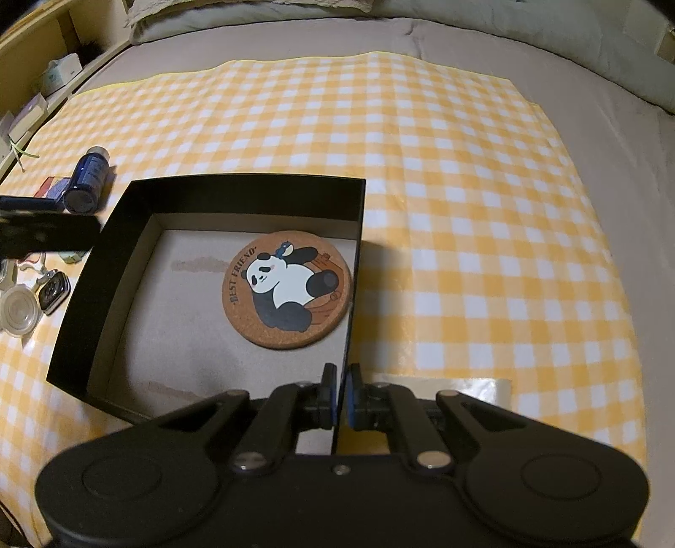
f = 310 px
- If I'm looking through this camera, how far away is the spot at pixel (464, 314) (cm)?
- 22.9 cm.
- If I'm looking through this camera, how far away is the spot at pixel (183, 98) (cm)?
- 40.1 cm.
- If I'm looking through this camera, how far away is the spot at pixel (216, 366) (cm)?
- 21.2 cm.
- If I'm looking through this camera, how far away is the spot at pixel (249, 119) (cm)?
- 35.6 cm.
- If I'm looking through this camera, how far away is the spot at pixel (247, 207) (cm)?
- 23.7 cm.
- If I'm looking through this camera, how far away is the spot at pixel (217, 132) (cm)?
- 34.7 cm.
